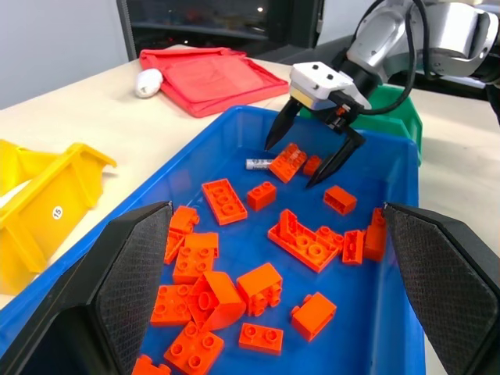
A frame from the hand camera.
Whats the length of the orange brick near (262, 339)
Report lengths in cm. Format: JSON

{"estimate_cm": 3.0}

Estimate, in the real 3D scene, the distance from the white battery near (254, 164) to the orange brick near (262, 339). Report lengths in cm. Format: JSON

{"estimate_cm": 21.2}

